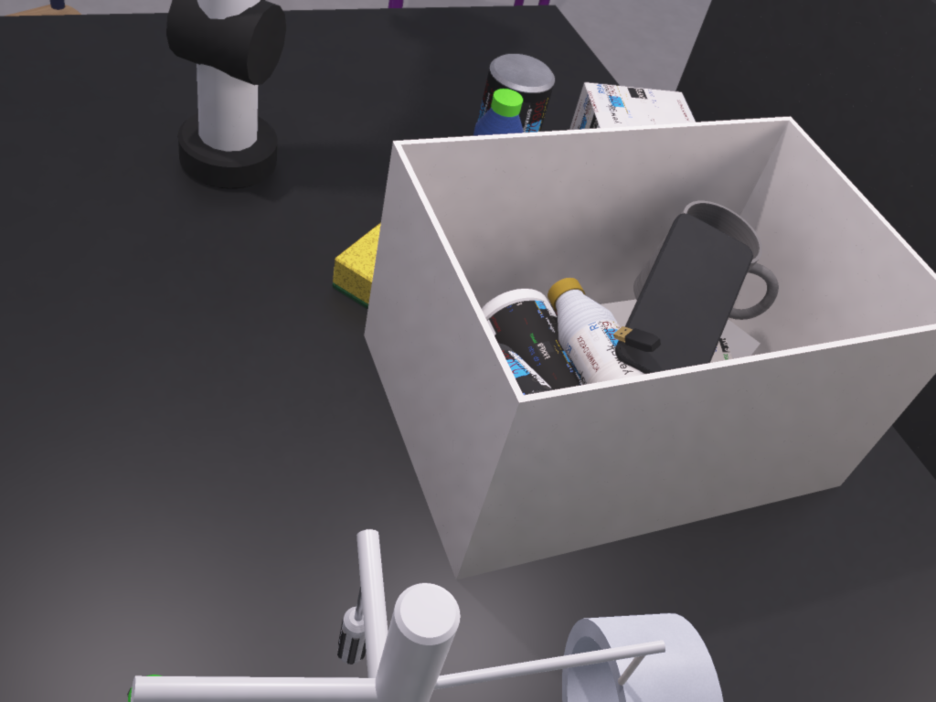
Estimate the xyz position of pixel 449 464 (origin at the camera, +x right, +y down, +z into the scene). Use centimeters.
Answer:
(-1.4, 8.5, 69.5)

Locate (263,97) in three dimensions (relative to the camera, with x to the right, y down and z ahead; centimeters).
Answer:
(-24.0, -29.8, 109.4)

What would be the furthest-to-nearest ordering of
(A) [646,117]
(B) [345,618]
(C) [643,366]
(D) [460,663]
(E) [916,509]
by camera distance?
(A) [646,117], (E) [916,509], (C) [643,366], (D) [460,663], (B) [345,618]

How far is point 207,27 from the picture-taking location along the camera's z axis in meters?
0.86

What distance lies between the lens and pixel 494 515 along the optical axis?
658 millimetres

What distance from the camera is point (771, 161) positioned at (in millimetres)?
873

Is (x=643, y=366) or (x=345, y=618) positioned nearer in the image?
(x=345, y=618)

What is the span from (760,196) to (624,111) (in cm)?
25.5

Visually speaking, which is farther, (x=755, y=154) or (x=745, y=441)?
(x=755, y=154)

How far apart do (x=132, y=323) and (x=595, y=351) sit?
0.41 m

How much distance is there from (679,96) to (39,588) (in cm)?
87.9

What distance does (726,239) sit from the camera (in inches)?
30.44

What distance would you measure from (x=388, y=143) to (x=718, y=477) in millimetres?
561

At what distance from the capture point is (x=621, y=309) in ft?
3.14

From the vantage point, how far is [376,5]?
3.12m

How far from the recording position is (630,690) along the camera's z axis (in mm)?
427

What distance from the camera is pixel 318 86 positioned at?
44.48 inches

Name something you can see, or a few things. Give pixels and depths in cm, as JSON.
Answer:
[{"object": "USB stick", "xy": [638, 339], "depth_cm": 70.3}, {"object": "phone", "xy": [687, 296], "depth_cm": 74.7}]
